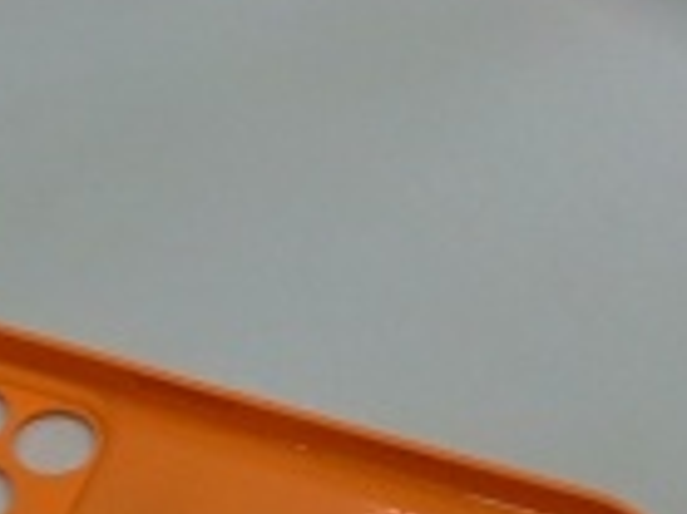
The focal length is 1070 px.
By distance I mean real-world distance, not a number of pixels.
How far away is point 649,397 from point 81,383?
0.122 meters

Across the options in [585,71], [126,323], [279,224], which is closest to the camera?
[126,323]

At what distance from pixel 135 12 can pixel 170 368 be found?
154 millimetres

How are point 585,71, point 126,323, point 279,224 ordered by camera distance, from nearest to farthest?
1. point 126,323
2. point 279,224
3. point 585,71

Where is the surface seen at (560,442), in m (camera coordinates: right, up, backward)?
(0.045, -0.039, -0.224)

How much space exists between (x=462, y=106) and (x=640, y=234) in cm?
6.7

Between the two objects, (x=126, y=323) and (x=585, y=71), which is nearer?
(x=126, y=323)

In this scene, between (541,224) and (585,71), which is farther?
(585,71)

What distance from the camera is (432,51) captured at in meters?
0.337

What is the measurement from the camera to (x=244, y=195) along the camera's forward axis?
0.901ft

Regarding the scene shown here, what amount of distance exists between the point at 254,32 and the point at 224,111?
0.045 metres

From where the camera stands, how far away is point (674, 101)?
32.9cm

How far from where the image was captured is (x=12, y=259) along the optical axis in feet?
0.811

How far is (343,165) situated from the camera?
289 mm

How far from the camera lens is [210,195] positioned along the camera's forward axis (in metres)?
0.273

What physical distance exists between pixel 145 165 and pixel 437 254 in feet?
0.260

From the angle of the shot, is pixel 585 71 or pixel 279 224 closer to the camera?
pixel 279 224

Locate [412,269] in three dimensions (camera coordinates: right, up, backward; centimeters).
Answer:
(1.6, -0.3, -26.0)

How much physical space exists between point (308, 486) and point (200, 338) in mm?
47

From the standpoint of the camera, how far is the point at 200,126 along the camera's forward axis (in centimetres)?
29.5

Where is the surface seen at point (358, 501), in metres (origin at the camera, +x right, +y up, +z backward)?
(0.003, -0.047, -0.204)

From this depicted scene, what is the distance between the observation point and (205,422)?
21.3 centimetres

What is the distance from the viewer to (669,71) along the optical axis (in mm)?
342
